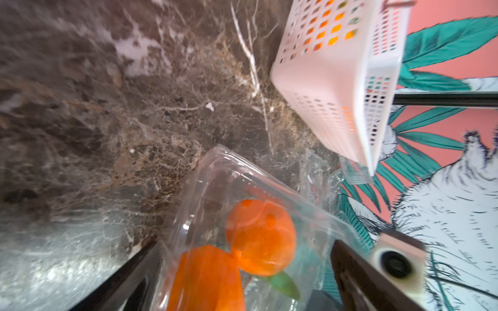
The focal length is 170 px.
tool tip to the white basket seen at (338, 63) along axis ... 0.086 metres
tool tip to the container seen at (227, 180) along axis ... 0.094 metres
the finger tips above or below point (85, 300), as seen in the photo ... above
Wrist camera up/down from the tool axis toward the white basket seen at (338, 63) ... up
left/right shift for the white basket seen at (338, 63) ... right by 0.072 metres
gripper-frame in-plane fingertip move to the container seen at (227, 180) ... left by 0.019 metres / down by 0.025 metres
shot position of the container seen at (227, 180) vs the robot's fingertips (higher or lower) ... higher
